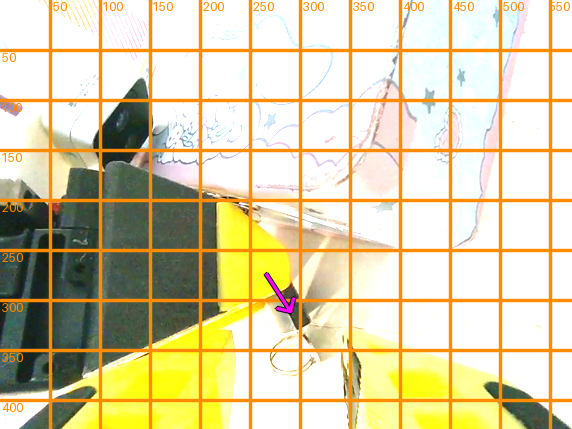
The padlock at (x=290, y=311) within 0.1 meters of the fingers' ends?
Yes.
